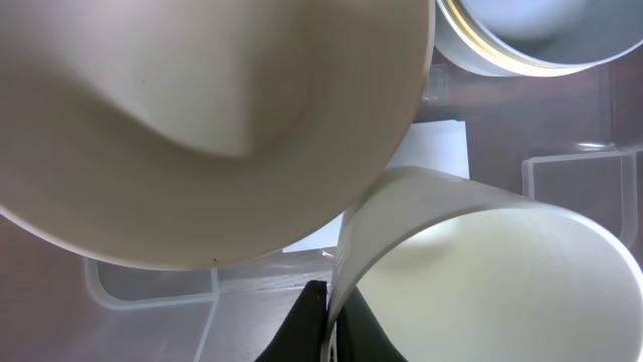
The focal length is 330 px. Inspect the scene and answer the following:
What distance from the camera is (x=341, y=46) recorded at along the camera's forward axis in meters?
0.153

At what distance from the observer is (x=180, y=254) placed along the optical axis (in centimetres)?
10.7

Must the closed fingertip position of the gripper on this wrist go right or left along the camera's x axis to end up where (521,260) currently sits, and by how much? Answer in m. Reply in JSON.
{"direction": "right", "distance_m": 0.079}

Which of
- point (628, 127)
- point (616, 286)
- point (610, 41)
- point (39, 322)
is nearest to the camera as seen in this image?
point (616, 286)

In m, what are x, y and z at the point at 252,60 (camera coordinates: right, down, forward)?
(-0.038, -0.064, 0.172)

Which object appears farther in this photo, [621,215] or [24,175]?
[621,215]

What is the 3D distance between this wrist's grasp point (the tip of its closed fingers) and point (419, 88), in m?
0.076

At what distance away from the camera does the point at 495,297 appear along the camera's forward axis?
0.133 meters

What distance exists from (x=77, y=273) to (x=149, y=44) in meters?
0.144

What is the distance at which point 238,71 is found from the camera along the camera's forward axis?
0.172 metres

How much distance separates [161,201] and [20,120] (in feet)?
0.188

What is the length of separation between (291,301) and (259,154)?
0.099 metres

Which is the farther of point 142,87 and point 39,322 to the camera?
point 39,322

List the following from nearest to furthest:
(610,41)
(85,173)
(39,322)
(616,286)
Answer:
(616,286) < (85,173) < (610,41) < (39,322)

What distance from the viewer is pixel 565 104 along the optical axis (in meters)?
0.213

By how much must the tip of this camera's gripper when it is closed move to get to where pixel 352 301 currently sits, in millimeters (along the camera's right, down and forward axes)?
(8, -5, -17)

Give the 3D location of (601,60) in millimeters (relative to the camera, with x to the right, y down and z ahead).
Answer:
(128, -56, 149)

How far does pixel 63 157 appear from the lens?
12.3cm

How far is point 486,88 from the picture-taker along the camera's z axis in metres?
0.208

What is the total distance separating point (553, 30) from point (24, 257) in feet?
1.137

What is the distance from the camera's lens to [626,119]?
21.9cm

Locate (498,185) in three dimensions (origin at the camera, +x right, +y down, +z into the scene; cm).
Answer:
(11.4, 0.3, 21.1)

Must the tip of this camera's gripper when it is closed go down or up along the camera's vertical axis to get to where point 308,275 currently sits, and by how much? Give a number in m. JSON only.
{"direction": "down", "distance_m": 0.026}

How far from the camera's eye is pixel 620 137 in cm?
21.9

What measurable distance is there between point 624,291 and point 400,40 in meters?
0.108

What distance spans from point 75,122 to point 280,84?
0.308 feet

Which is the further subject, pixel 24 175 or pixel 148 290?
pixel 148 290
